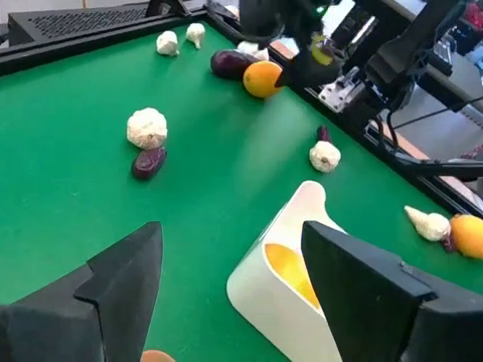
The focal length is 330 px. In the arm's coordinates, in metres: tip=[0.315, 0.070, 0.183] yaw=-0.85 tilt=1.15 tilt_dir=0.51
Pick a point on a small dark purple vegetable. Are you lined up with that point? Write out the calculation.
Small dark purple vegetable: pixel (149, 161)
Spot straight below the gripper: below the picture
Offset right in the picture ≈ 0.001 m
Offset up in the picture ≈ 0.192 m
Picture right, in the arm's axes = (cos(yaw), sin(yaw)) = (cos(-0.85), sin(-0.85)) = (0.660, -0.751)
Picture up, in the arm's axes = (-sin(yaw), cos(yaw)) = (0.751, 0.660)
Move = offset right × picture right + offset up × picture up = 0.001 × (0.660, -0.751) + 0.192 × (0.751, 0.660) = (0.145, 0.126) m
Goal = tip + move = (0.315, 0.070) + (0.145, 0.126) = (0.460, 0.196) m
Distance to move = √(0.145² + 0.126²) = 0.192 m
Lined up (within 0.02 m)? 0.192 ≥ 0.02, so no
